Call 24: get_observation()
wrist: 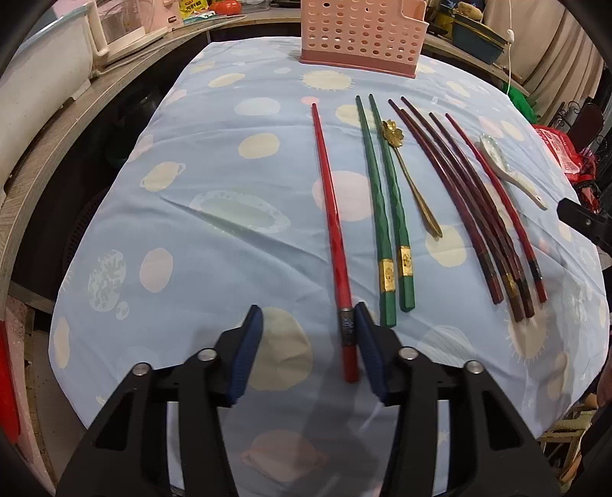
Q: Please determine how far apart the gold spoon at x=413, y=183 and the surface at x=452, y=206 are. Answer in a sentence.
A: A string stretched from the gold spoon at x=413, y=183 to the surface at x=452, y=206 would measure 3.8 cm.
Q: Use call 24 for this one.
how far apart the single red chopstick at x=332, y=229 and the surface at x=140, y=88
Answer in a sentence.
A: The single red chopstick at x=332, y=229 and the surface at x=140, y=88 sit about 60.5 cm from each other.
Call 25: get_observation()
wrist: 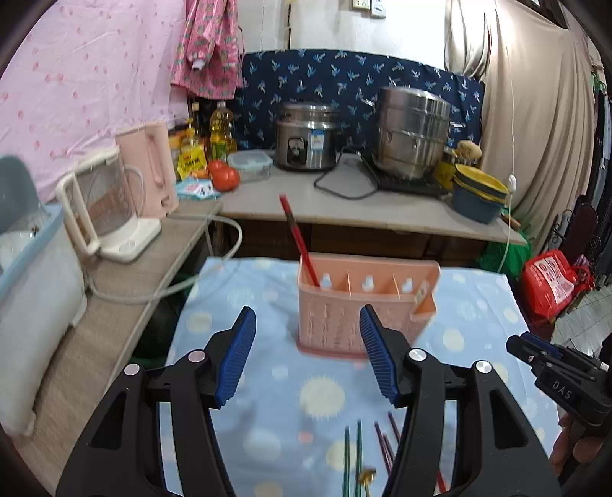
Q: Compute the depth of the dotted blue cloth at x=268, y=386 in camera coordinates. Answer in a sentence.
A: As far as I can tell, the dotted blue cloth at x=268, y=386 is 28.9 cm from the camera.
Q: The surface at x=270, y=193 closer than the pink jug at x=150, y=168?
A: No.
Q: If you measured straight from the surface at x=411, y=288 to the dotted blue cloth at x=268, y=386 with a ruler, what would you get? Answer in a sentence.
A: The segment joining the surface at x=411, y=288 and the dotted blue cloth at x=268, y=386 has a length of 24.9 cm.
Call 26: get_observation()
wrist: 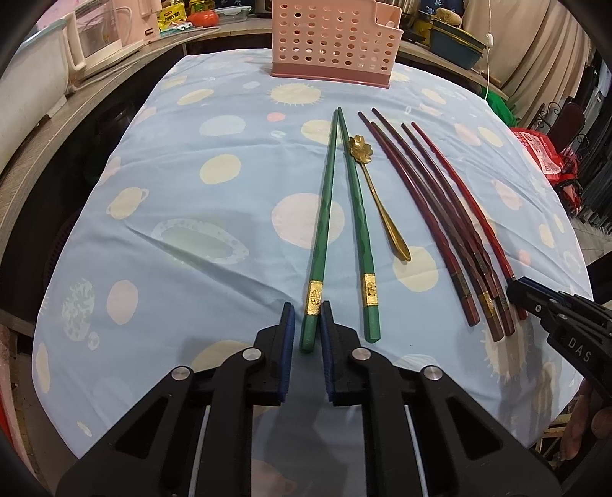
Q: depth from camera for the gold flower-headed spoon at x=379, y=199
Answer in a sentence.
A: As far as I can tell, the gold flower-headed spoon at x=379, y=199 is 17.1 cm from the camera.
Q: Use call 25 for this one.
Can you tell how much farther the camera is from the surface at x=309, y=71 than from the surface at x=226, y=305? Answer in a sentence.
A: The depth of the surface at x=309, y=71 exceeds that of the surface at x=226, y=305 by 42.2 cm.
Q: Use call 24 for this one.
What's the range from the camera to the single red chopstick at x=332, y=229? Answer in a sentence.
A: The camera sees the single red chopstick at x=332, y=229 at a depth of 14.6 cm.
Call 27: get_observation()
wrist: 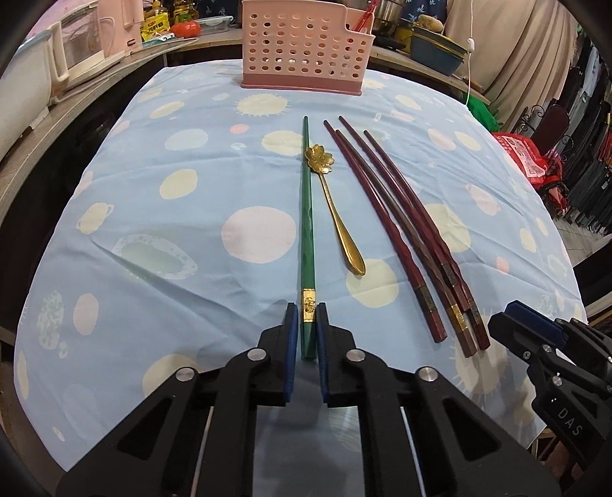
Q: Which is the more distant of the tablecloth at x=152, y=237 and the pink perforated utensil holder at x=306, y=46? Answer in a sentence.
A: Between the tablecloth at x=152, y=237 and the pink perforated utensil holder at x=306, y=46, the one lying at greater depth is the pink perforated utensil holder.
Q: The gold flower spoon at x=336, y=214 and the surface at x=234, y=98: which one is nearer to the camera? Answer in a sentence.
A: Of the gold flower spoon at x=336, y=214 and the surface at x=234, y=98, the lower depth value goes to the gold flower spoon at x=336, y=214.
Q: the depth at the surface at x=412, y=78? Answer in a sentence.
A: The estimated depth of the surface at x=412, y=78 from the camera is 62.0 cm.
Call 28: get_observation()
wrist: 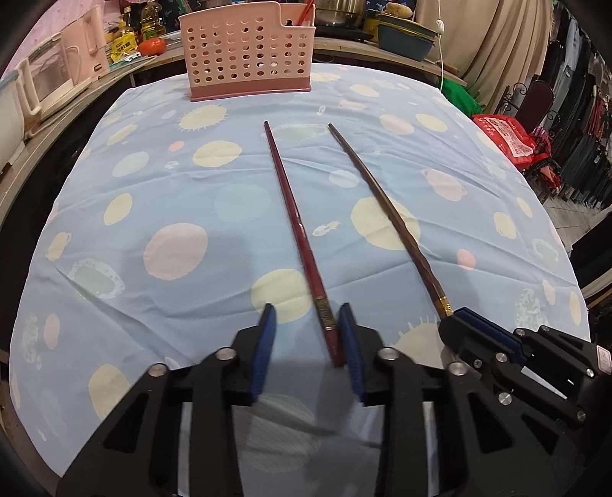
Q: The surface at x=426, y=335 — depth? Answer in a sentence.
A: The range from the camera to the surface at x=426, y=335 is 12.2 cm.
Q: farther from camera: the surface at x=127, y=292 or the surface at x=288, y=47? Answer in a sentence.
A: Of the surface at x=127, y=292 and the surface at x=288, y=47, the one farther from the camera is the surface at x=288, y=47.
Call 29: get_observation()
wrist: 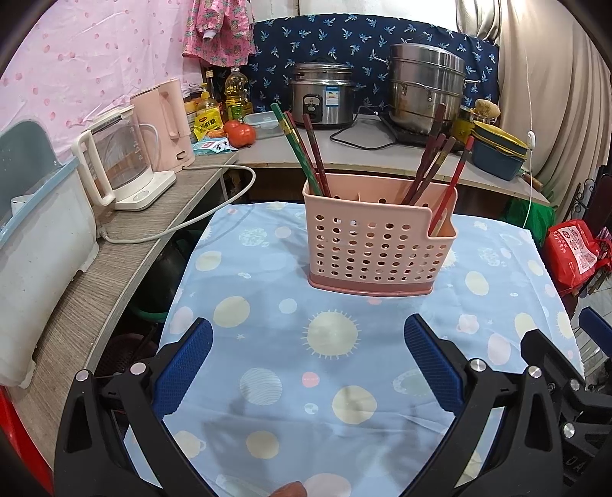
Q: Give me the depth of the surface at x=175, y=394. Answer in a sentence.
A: The surface at x=175, y=394 appears at a camera distance of 6.6 cm.
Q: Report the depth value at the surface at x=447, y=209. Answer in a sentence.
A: From the viewpoint of this photo, the surface at x=447, y=209 is 26.4 cm away.
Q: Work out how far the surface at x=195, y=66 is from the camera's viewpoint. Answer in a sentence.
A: The surface at x=195, y=66 lies at roughly 71.9 cm from the camera.
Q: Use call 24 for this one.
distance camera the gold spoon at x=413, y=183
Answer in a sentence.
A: Looking through the camera, the gold spoon at x=413, y=183 is about 16.8 cm away.
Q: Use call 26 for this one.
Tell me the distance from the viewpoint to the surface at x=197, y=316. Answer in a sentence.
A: The camera sees the surface at x=197, y=316 at a depth of 12.0 cm.
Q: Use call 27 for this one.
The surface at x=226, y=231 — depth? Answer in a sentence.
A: The distance from the camera to the surface at x=226, y=231 comes out to 15.0 cm.
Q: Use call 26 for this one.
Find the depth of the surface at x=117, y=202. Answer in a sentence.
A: From the lens, the surface at x=117, y=202 is about 15.5 cm away.
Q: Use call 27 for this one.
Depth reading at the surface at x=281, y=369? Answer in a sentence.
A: The surface at x=281, y=369 has a depth from the camera of 7.4 cm.
